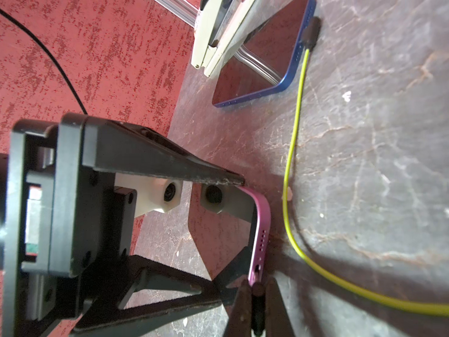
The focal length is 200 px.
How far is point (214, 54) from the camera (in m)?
0.326
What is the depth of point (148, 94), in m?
0.585
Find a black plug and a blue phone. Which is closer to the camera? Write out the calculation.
Black plug: at (309, 36), depth ≈ 13.8 cm
Blue phone: at (258, 71), depth ≈ 18.3 cm
Depths: 13.8 < 18.3
Answer: black plug
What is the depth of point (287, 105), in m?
0.149
